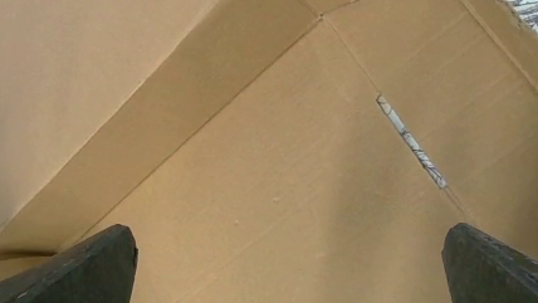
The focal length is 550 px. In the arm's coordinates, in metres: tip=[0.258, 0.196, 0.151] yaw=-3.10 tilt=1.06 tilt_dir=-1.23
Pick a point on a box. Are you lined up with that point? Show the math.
Box: at (292, 107)
Spot straight below the gripper: (424, 233)
Offset right in the image ~ -0.074 m
Offset up in the image ~ 0.072 m
Image right, in the arm's axes = (cos(yaw), sin(yaw)) = (cos(-3.10), sin(-3.10)) = (-0.999, -0.042)
Image up, in the arm's axes = (-sin(yaw), cos(yaw)) = (0.042, -0.999)
Move = offset right * image right + offset up * image up = -0.074 * (-0.999, -0.042) + 0.072 * (0.042, -0.999) = (0.077, -0.069) m
Target = tip + move = (0.258, 0.196) + (0.077, -0.069) = (0.335, 0.127) m
Distance to move = sqrt(0.077**2 + (-0.069)**2) = 0.103 m
Lined up (within 0.02 m)? 0.103 >= 0.02, so no
